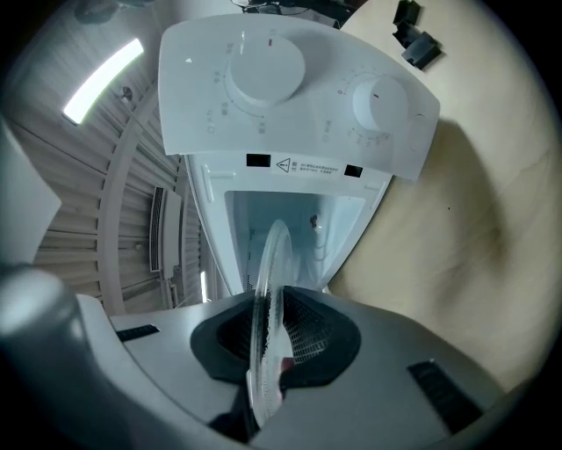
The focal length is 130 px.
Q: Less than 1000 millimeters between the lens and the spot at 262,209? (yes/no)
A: yes
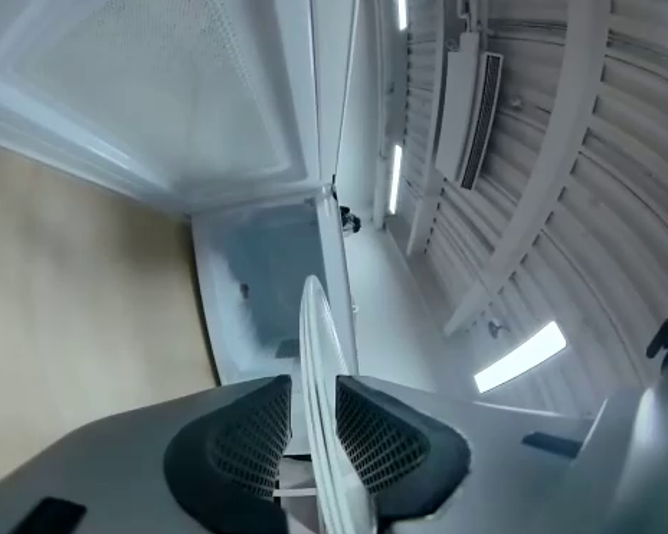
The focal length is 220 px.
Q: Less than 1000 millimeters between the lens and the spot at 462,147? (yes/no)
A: no
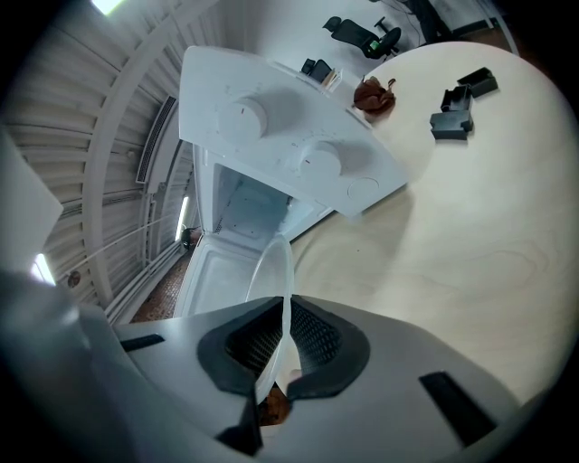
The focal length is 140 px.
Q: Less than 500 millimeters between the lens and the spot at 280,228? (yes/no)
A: yes
